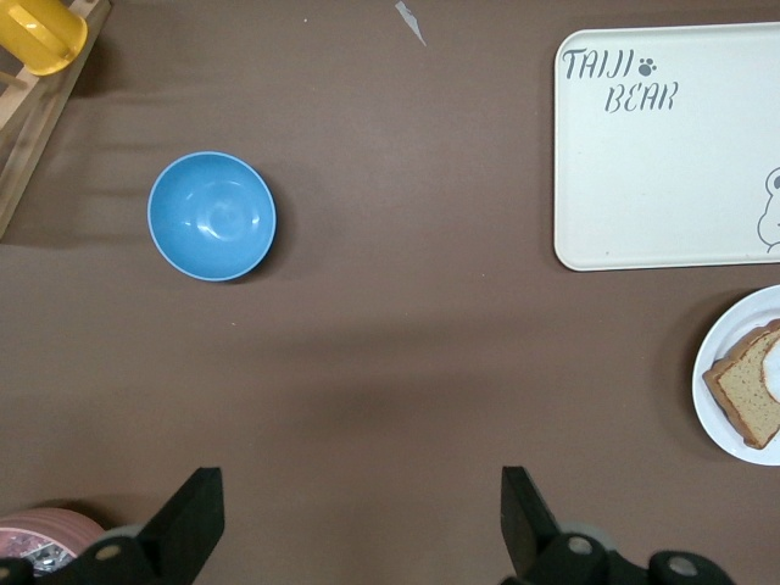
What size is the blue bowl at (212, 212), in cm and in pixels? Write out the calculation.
Real size ≈ 13.2 cm
Opposite edges: (165, 170), (258, 263)
Size in the image = √((258 − 165)² + (263 − 170)²) = 132 px
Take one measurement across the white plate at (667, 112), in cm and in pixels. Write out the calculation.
Real size ≈ 26.7 cm
Opposite edges: (667, 27), (667, 266)
Size in the image = 266 − 27 = 239 px
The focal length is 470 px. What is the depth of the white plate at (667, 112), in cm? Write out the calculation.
Distance = focal length × real size ÷ size in the image = 470 × 26.7 ÷ 239 = 52.5 cm
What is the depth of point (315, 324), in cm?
56.0
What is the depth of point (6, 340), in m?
0.558
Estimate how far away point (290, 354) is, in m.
0.565
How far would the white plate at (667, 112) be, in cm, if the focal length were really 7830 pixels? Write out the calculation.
Distance = focal length × real size ÷ size in the image = 7830 × 26.7 ÷ 239 = 874.7 cm
